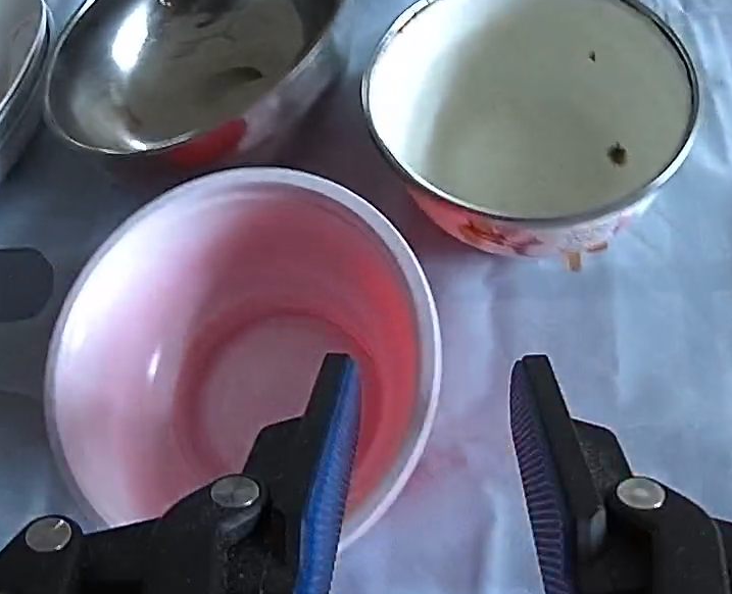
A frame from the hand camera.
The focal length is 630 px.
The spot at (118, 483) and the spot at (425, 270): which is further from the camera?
spot at (425, 270)
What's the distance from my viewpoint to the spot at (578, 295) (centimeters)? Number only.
20.1
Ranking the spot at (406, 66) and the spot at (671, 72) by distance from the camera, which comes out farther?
spot at (406, 66)
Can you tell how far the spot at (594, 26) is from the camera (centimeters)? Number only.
20.4
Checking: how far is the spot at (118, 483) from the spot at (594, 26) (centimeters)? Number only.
22.3
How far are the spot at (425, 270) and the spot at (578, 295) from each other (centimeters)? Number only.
5.3
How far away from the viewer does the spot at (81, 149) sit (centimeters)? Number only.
19.8
